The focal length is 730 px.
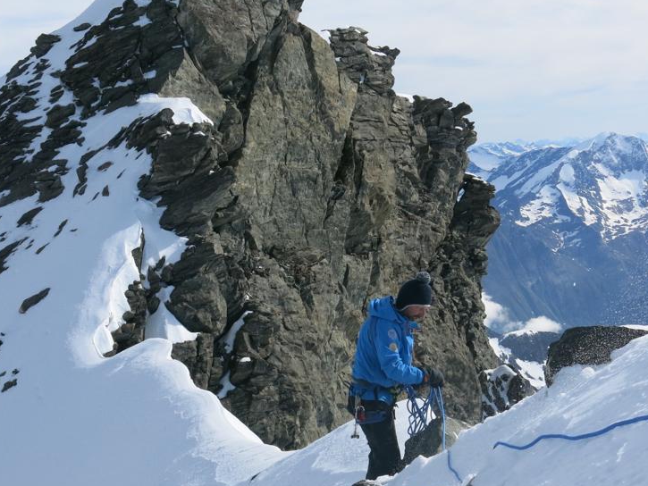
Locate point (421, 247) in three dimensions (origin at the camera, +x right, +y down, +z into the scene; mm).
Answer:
(6005, 241, 45733)

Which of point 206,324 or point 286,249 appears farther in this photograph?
point 286,249

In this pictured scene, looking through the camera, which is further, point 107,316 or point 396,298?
point 107,316

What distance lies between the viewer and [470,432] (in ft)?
31.8

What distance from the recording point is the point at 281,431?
29.7 metres

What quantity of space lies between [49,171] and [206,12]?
1044 cm

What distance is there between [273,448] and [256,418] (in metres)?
13.6

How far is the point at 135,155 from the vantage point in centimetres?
2992

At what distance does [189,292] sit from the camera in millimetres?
27657

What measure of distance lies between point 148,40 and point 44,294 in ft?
48.0

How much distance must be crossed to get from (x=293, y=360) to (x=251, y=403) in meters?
2.95

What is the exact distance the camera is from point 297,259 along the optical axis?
35085 mm

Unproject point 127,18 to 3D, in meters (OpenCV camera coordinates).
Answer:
(-9.76, -11.17, 35.55)

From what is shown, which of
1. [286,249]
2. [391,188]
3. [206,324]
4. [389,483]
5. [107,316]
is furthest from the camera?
[391,188]

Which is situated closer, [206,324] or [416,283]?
[416,283]

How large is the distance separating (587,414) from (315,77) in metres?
31.3

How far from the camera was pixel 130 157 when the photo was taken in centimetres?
3012

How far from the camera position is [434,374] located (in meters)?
10.5

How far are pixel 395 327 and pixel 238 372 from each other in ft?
63.8

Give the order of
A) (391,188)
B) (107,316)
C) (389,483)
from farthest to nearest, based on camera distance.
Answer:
(391,188)
(107,316)
(389,483)

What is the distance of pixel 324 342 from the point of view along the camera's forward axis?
114 ft

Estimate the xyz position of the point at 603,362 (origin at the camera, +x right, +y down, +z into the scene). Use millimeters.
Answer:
(3716, 1585, 10039)

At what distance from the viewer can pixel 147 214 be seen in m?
28.3
